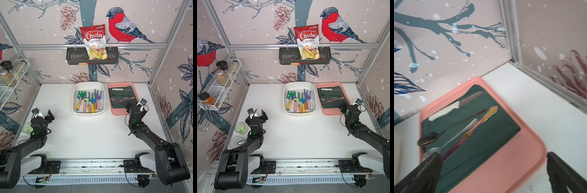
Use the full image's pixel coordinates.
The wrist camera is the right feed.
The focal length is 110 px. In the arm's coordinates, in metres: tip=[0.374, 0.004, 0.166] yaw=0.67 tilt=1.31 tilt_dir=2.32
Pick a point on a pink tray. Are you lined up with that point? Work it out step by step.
Pink tray: at (512, 160)
Spot straight below the gripper: (514, 191)
Gap right in the image ≈ 0.003 m
Gap up in the image ≈ 0.049 m
Image right, in the arm's axes = (cos(yaw), sin(yaw)) = (cos(0.67), sin(0.67)) = (0.784, 0.621)
Image up, in the arm's axes = (-sin(yaw), cos(yaw)) = (-0.621, 0.784)
Move = gap right * image right + gap up * image up = 0.003 * (0.784, 0.621) + 0.049 * (-0.621, 0.784) = (-0.028, 0.040) m
Target = tip + move = (0.374, 0.004) + (-0.028, 0.040) = (0.346, 0.044) m
Length of the move = sqrt((-0.028)^2 + 0.040^2) = 0.049 m
Lined up (within 0.02 m)? 0.049 >= 0.02, so no
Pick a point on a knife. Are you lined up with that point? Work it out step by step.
Knife: at (454, 106)
Spot straight below the gripper: (514, 191)
Gap right in the image ≈ -0.182 m
Gap up in the image ≈ 0.222 m
Image right, in the arm's axes = (cos(yaw), sin(yaw)) = (cos(0.67), sin(0.67)) = (0.784, 0.621)
Image up, in the arm's axes = (-sin(yaw), cos(yaw)) = (-0.621, 0.784)
Move = gap right * image right + gap up * image up = -0.182 * (0.784, 0.621) + 0.222 * (-0.621, 0.784) = (-0.281, 0.061) m
Target = tip + move = (0.374, 0.004) + (-0.281, 0.061) = (0.093, 0.065) m
Length of the move = sqrt((-0.281)^2 + 0.061^2) = 0.288 m
Lined up (within 0.02 m)? 0.288 >= 0.02, so no
